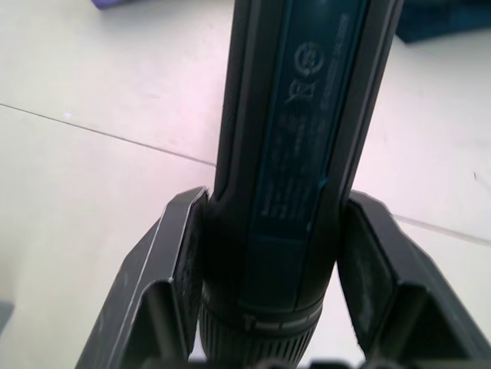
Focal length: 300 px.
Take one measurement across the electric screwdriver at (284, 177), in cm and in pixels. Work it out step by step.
Physical span ≈ 3.2 cm
Edges: (216, 168), (350, 187)
Apparent span = √((350 - 216)² + (187 - 168)²) = 135 px
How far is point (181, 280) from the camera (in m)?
0.060
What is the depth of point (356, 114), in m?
0.063
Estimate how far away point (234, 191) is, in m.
0.069
